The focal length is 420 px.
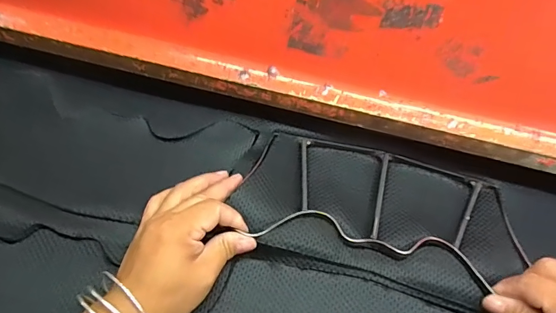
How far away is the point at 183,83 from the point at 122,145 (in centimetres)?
8.8

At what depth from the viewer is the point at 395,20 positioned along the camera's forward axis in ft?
1.096

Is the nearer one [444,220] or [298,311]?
[298,311]

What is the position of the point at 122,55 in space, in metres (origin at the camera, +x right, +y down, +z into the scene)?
(-0.157, -0.101, 0.424)

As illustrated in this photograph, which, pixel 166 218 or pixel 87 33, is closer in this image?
pixel 166 218

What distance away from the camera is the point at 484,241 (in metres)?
0.385

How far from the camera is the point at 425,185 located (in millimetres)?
422

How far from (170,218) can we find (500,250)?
29.2 centimetres

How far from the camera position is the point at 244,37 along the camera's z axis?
0.392 metres

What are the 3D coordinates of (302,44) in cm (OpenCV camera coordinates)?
(2.2, -10.1, 37.8)

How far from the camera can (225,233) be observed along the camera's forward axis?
0.359 metres

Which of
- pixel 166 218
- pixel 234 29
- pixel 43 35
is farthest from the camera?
pixel 43 35

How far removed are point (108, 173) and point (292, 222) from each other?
18.2cm

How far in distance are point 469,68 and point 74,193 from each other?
0.370 metres

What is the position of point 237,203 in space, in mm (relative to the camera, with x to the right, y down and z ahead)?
(-37, 43, 384)

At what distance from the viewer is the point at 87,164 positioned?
1.341 feet

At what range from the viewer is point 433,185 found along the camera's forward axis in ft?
1.385

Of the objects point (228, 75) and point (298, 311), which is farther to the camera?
point (228, 75)

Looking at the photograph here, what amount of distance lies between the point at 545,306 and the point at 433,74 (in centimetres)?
20.1

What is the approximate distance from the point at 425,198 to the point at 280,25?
21.6cm

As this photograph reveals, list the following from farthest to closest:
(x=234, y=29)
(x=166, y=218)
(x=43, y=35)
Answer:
(x=43, y=35) → (x=234, y=29) → (x=166, y=218)

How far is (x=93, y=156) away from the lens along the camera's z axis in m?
0.414

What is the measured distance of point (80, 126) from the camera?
43.8cm
